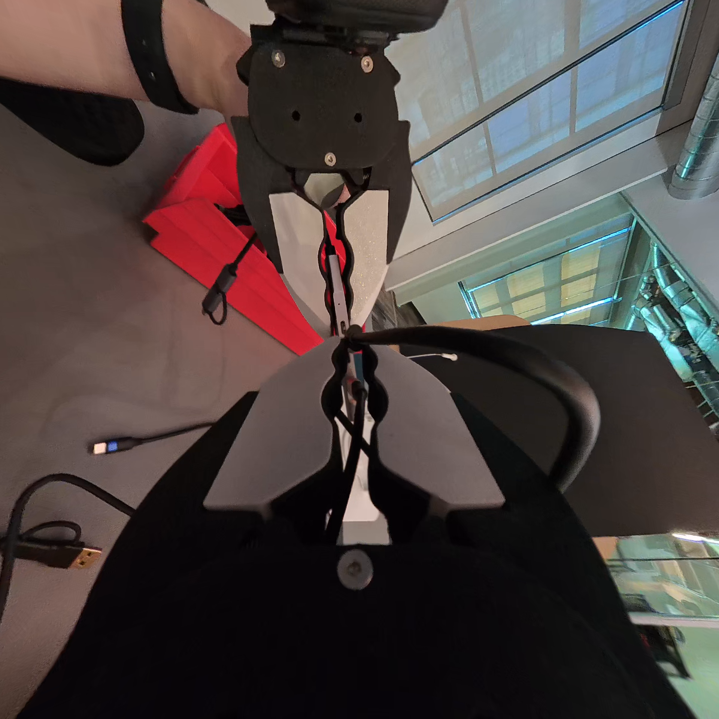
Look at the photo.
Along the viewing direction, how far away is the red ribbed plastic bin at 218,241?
301 millimetres
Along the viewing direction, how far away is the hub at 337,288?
184 millimetres
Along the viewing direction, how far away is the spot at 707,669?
3381 millimetres
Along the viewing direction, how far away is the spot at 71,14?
170 millimetres
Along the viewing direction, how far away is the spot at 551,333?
469 millimetres
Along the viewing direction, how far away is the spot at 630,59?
2309 millimetres
